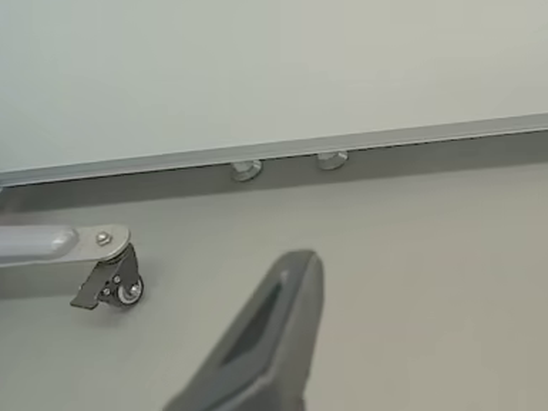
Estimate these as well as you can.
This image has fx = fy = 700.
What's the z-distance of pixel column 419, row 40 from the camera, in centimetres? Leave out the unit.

62.9

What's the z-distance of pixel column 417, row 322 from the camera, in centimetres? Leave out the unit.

61.9

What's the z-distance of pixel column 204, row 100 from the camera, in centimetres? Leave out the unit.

74.2

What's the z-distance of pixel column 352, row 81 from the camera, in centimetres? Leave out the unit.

67.8

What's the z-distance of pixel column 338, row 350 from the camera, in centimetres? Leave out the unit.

62.9

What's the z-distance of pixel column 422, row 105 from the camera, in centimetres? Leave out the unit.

67.8

